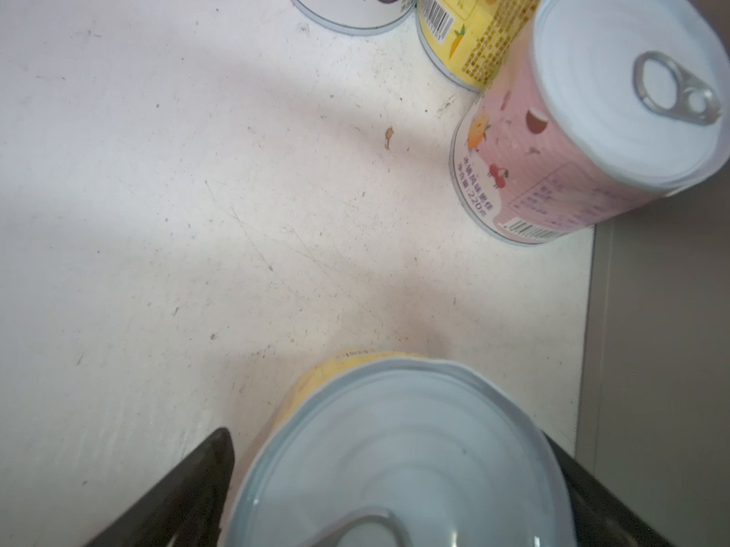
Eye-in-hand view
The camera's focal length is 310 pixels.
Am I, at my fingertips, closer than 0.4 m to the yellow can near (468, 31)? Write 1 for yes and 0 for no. 1
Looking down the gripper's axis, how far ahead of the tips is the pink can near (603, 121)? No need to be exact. About 0.04 m
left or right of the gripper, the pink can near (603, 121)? Right
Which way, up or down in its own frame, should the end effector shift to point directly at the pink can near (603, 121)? Up
